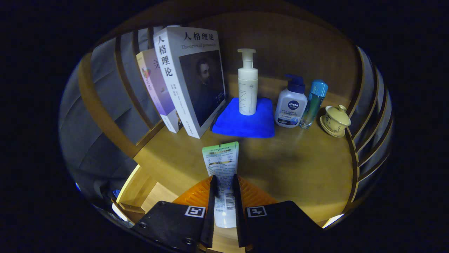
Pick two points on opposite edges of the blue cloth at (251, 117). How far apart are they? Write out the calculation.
Real size ≈ 12.8 cm
Edge pixels: (218, 117), (273, 118)
Size in the image = sqrt((273 - 218)^2 + (118 - 117)^2) = 55 px
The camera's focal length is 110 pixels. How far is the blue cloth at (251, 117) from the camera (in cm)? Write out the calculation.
Distance from the camera = focal length * real size / size in the image = 110 * 12.8 / 55 = 25.6 cm
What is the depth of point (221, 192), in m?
0.12
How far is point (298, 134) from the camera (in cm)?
22.9
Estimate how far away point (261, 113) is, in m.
0.26
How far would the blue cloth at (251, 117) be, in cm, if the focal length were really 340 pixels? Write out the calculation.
Distance from the camera = focal length * real size / size in the image = 340 * 12.8 / 55 = 79.1 cm
